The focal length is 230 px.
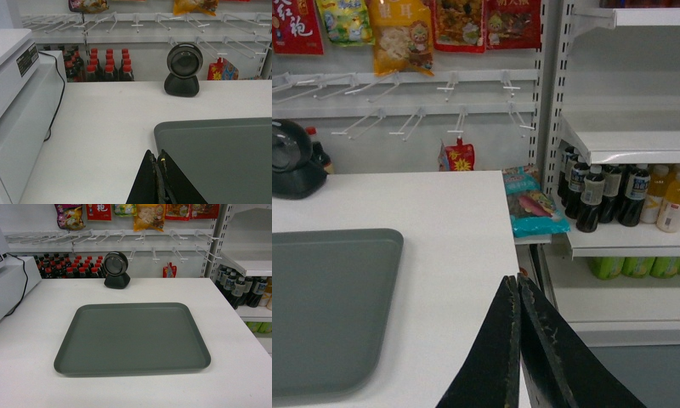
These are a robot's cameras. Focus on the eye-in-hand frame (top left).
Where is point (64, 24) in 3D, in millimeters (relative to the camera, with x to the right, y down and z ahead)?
(-308, -337, 1003)

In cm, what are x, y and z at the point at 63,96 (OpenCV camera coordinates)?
(-19.3, -1.6, 61.8)

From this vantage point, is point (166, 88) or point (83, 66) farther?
point (83, 66)

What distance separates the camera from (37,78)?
464 mm

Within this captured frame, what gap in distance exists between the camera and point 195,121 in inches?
19.73

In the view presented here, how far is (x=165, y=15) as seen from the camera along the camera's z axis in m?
1.015

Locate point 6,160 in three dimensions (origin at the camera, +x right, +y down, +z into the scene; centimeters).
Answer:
(-17.1, 7.7, 30.1)

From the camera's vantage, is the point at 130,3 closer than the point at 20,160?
No

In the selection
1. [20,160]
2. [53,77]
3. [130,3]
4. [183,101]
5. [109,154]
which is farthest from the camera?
[130,3]

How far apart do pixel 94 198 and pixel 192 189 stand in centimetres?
32.0

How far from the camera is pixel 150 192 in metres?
0.074

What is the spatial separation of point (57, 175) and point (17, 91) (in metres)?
0.155

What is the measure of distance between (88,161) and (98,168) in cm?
2.5

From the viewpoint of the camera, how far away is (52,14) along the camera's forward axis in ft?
3.227

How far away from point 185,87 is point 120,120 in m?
0.203

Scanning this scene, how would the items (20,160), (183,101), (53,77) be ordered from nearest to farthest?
1. (20,160)
2. (53,77)
3. (183,101)

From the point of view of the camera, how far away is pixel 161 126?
491mm

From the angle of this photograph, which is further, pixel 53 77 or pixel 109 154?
pixel 53 77

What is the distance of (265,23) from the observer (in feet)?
3.520

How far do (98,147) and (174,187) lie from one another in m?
0.394

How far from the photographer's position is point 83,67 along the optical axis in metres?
1.047

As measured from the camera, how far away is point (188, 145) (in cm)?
45.5

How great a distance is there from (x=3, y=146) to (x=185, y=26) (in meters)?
0.944
